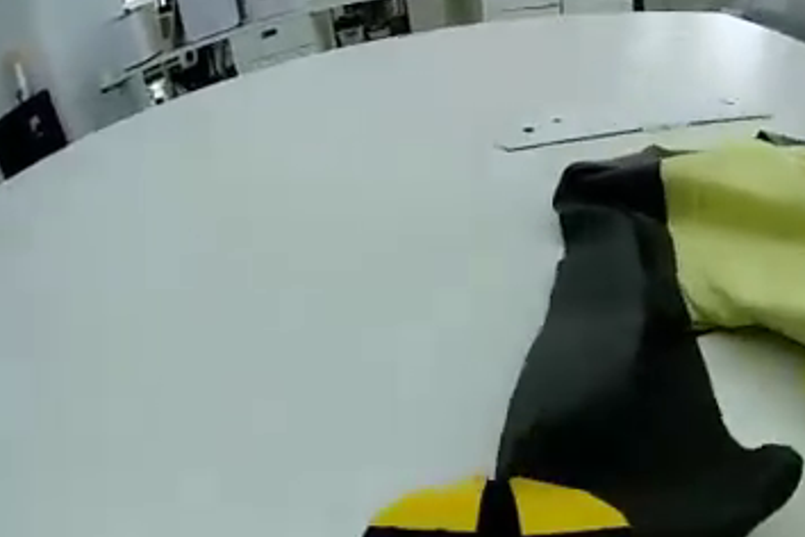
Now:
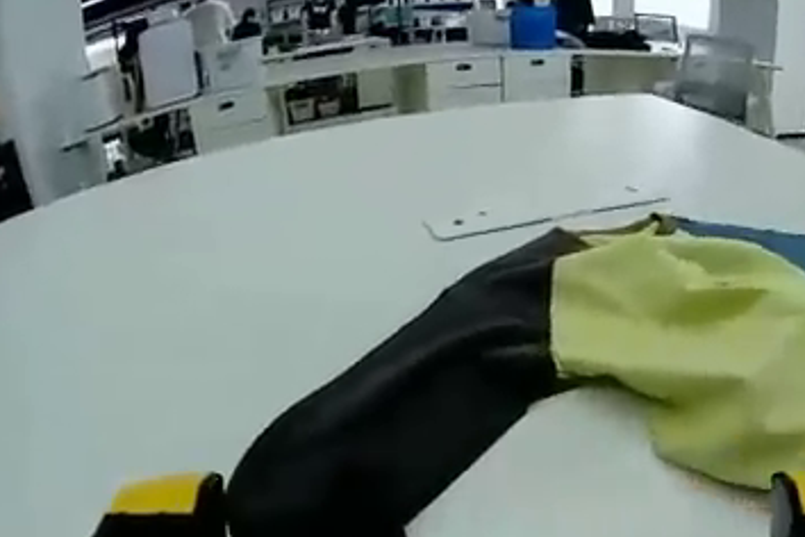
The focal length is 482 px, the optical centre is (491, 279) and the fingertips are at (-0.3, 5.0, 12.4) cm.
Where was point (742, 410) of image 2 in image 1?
out of view
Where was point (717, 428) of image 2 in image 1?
out of view
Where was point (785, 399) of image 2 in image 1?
out of view
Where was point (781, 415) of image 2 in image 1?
out of view
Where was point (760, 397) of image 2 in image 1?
out of view
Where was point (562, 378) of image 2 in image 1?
[692, 326]
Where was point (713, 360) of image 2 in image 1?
out of view
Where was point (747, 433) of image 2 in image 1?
out of view
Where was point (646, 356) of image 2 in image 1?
[801, 298]
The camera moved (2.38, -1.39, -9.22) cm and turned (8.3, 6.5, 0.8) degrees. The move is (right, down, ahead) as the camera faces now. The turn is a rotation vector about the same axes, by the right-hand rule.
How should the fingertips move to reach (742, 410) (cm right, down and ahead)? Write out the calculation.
Same point in image 1: out of view, so can't triangulate
Depth by eye ~ 23.9 cm
Right of the camera ~ 14.2 cm
Down from the camera ~ 7.4 cm
From the fingertips = (right, down, depth) - fingertips = (14.2, 7.4, 23.9) - (-0.3, 5.0, 12.4) = (14.5, 2.4, 11.5) cm
Would the fingertips close on that exact spot? no
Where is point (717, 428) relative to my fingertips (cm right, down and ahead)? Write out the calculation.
Same point in image 1: out of view, so can't triangulate
Depth by eye ~ 24.4 cm
Right of the camera ~ 12.9 cm
Down from the camera ~ 8.5 cm
From the fingertips = (right, down, depth) - fingertips = (12.9, 8.5, 24.4) - (-0.3, 5.0, 12.4) = (13.2, 3.5, 12.0) cm
Would the fingertips close on that exact spot? no
